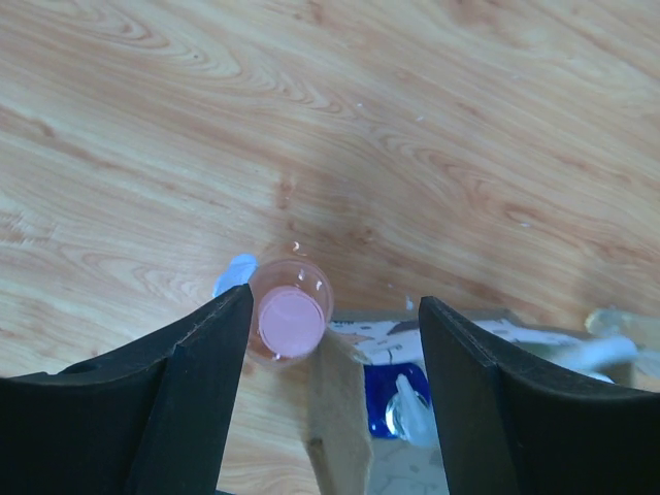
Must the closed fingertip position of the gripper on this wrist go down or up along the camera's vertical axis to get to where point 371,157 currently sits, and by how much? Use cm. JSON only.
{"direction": "up", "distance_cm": 11.3}

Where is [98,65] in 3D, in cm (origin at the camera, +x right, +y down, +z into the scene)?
(-21.0, -16.4, 35.1)

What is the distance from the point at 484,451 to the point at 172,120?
37.1 cm

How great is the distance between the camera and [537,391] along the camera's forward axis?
0.204ft

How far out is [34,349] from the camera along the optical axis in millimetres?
340

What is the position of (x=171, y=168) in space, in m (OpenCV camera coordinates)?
(-0.150, -0.075, 0.364)

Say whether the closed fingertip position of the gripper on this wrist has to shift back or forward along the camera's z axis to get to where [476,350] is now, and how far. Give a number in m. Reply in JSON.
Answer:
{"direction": "back", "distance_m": 0.057}

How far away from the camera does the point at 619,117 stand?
467 mm

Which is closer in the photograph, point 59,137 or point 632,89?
point 59,137

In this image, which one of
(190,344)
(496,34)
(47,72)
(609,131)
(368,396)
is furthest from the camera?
(609,131)

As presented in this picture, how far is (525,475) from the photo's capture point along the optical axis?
0.068m

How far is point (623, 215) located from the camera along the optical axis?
469 millimetres

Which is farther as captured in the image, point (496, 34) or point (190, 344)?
point (496, 34)

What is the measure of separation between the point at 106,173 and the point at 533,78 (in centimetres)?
44.9

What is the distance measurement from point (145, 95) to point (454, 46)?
313mm

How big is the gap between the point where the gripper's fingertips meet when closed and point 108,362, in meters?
0.084

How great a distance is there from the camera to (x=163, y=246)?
14.28 inches

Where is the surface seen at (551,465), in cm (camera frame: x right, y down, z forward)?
(3.3, 3.2, 6.0)

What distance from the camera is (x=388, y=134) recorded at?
16.06 inches

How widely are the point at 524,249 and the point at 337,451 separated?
0.965ft

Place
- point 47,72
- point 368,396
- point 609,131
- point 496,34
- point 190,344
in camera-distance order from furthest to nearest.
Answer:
point 609,131 > point 496,34 > point 47,72 > point 368,396 > point 190,344

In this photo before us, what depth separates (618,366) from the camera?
287 mm

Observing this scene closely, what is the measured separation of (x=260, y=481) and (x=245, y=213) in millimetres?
254

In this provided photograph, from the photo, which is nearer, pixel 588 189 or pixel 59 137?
pixel 59 137

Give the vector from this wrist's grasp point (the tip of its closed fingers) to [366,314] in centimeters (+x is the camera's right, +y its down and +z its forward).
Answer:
(3.1, 4.4, 25.1)

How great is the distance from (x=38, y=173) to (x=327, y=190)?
25.2cm

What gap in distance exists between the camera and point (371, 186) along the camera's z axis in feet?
1.327
